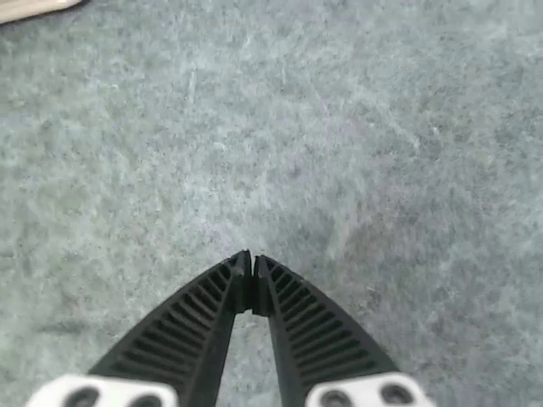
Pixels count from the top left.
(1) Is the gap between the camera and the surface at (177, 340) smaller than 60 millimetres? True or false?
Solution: false
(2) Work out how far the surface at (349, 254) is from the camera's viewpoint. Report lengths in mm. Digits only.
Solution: 154
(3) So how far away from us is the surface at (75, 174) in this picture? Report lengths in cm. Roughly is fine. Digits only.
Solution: 18
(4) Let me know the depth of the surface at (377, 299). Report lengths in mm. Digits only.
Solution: 149
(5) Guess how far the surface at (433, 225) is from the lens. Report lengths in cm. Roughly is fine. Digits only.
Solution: 15
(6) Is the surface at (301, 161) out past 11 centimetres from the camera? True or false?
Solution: true
